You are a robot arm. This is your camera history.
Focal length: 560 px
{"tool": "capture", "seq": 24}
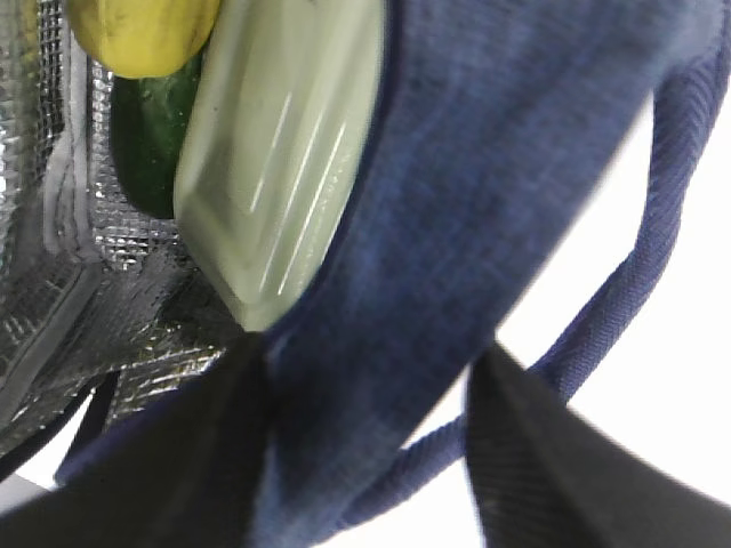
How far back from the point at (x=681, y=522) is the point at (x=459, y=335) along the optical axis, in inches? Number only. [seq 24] 2.1
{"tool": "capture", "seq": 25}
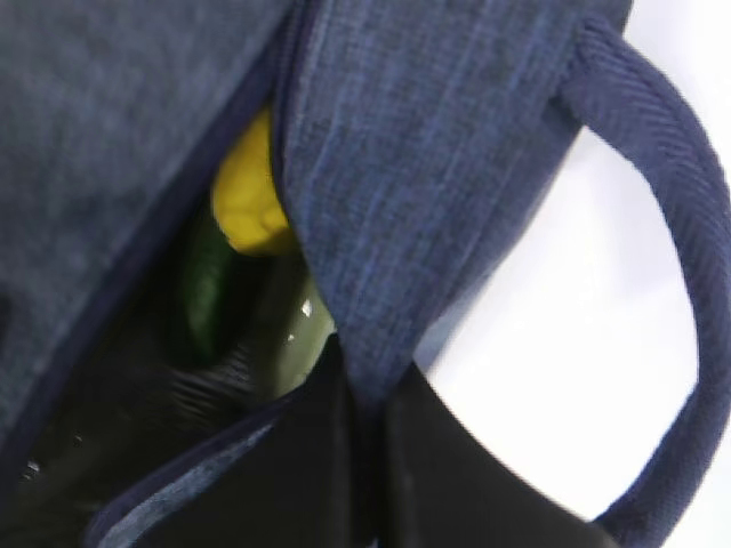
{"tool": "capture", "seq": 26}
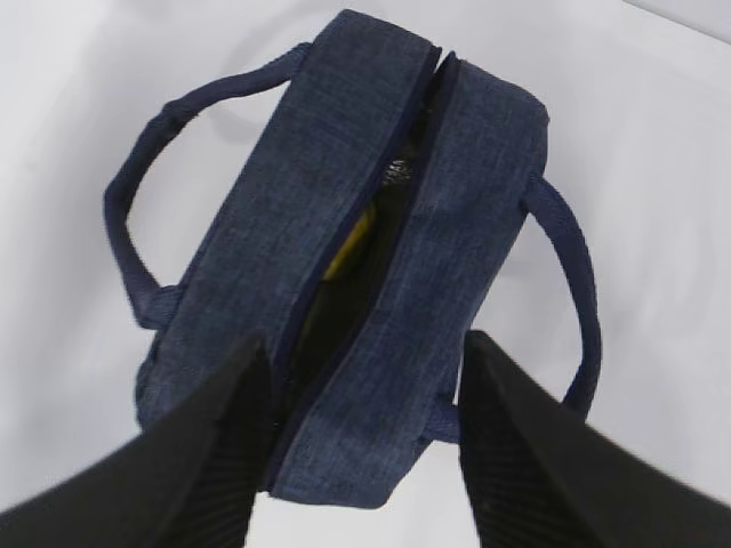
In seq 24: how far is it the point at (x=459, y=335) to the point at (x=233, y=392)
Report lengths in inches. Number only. 1.8
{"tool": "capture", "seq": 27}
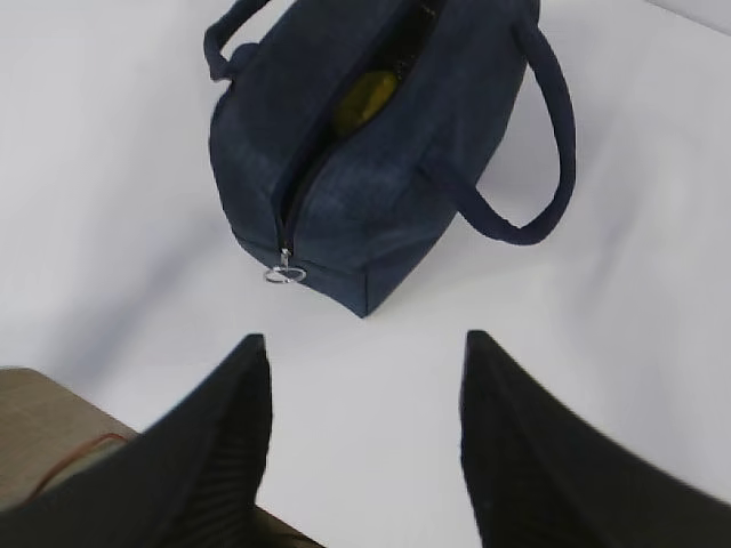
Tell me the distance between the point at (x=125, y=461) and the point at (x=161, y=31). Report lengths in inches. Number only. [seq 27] 22.2
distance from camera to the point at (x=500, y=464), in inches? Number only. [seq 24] 3.1
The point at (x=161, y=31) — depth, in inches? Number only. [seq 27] 21.8
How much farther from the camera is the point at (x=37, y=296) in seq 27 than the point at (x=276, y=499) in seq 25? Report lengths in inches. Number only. 15.9
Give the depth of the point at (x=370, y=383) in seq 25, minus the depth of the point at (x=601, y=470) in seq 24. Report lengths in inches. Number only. 1.0
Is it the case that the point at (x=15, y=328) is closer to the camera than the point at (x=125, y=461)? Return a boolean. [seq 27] False
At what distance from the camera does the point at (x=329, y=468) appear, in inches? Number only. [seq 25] 2.8
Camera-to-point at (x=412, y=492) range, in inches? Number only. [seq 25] 2.6
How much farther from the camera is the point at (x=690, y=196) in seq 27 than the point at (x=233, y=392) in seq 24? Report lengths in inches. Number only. 15.6
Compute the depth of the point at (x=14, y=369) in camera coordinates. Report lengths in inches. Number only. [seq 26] 16.1
